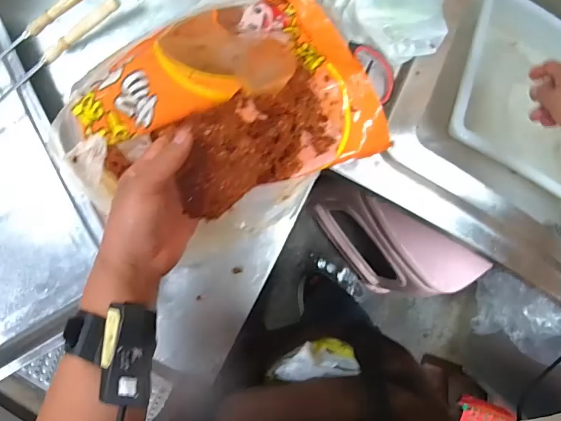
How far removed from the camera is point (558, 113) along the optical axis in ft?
1.333

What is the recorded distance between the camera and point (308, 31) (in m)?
0.406

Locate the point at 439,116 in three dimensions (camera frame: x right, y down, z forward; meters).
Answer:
(0.258, -0.154, 0.698)

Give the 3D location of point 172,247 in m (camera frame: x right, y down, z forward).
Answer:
(-0.084, 0.029, 0.348)

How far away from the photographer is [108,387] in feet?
0.873

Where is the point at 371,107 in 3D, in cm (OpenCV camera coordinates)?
(9.0, -10.2, 43.8)

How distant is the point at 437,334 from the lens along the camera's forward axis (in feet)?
4.179

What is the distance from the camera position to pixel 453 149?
2.225ft

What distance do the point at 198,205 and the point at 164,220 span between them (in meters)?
0.050

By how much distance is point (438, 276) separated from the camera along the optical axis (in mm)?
793

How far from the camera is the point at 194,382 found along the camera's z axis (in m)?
0.461

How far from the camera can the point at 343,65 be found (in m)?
0.422

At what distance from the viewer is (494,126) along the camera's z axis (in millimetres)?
672
